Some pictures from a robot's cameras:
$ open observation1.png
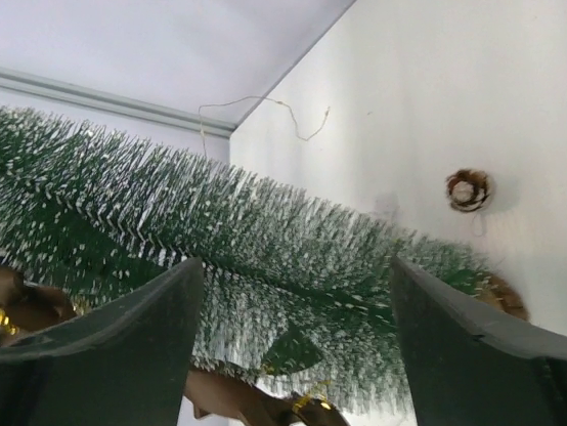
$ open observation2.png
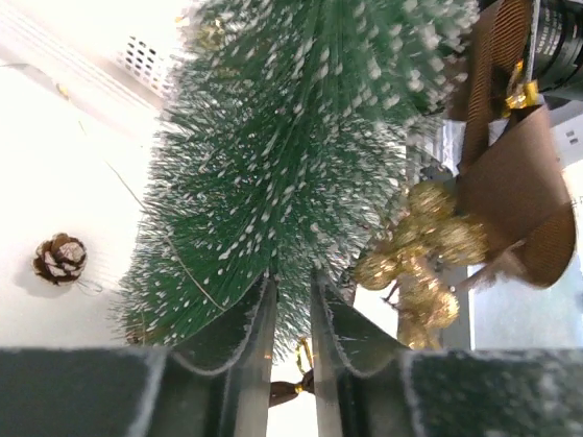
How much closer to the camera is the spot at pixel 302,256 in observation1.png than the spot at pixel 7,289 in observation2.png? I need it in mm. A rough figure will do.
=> 103 mm
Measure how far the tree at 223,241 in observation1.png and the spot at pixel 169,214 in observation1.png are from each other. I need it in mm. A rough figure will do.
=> 28 mm
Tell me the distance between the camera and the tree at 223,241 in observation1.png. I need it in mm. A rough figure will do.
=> 196 mm
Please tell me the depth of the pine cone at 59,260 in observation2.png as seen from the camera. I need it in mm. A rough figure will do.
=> 316 mm
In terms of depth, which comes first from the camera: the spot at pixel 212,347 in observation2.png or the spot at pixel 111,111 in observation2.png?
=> the spot at pixel 212,347 in observation2.png
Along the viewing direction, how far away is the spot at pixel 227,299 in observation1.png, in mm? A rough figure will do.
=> 193 mm
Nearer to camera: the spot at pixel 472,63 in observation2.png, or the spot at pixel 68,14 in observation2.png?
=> the spot at pixel 472,63 in observation2.png
